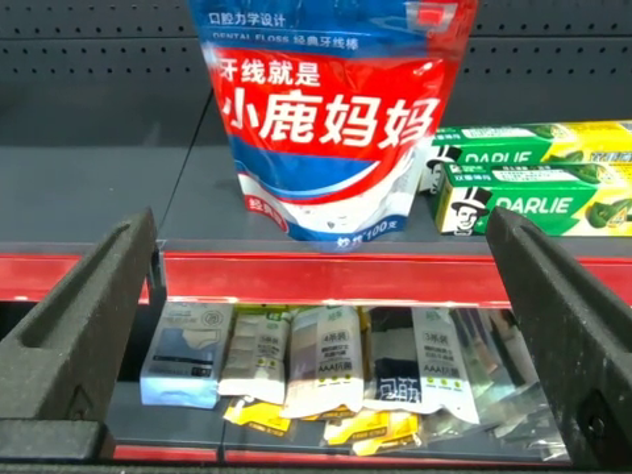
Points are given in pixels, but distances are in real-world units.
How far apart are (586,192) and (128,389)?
2.181 feet

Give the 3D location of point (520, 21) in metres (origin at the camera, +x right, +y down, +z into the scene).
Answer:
(0.227, -0.240, 0.499)

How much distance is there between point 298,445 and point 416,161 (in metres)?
0.51

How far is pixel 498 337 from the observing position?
0.75 metres

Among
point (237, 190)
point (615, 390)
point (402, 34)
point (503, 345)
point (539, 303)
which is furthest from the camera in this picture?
point (503, 345)

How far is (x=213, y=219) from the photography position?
0.34 metres

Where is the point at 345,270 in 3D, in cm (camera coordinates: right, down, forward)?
(2.2, 2.4, 31.9)

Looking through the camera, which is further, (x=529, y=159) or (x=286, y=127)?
(x=529, y=159)

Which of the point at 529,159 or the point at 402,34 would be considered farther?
the point at 529,159

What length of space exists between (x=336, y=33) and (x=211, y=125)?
0.27 m

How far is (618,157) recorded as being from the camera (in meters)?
0.36

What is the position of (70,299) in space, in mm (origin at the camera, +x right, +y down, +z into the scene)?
(-52, 13, 90)

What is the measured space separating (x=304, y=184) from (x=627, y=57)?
479 mm

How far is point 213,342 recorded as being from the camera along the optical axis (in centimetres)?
70.5

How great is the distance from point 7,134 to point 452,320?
64.9cm

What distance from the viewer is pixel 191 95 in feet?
1.70

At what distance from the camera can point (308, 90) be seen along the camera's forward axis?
251mm

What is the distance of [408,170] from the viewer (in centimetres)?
28.4

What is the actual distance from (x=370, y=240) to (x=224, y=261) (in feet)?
0.35

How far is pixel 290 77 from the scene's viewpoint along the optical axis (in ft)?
0.81

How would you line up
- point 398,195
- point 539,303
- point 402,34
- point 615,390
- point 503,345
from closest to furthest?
point 615,390
point 539,303
point 402,34
point 398,195
point 503,345

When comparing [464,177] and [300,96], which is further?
[464,177]

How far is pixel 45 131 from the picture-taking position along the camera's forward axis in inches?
17.87
